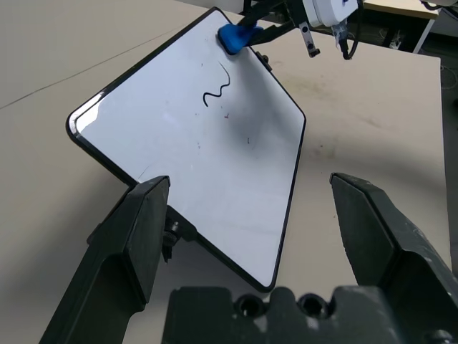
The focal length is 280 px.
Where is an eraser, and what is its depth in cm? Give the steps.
Pixel: (233, 35)
Edges: (230, 23), (248, 44)
Apparent size = √((248 − 230)² + (44 − 23)²) = 28 px
Physical size ≈ 1.3 cm
Depth = focal length × physical size ÷ apparent size = 280 × 1.3 ÷ 28 = 13.0 cm
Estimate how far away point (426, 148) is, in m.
0.170
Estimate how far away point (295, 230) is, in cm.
12.5
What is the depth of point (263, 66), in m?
0.161
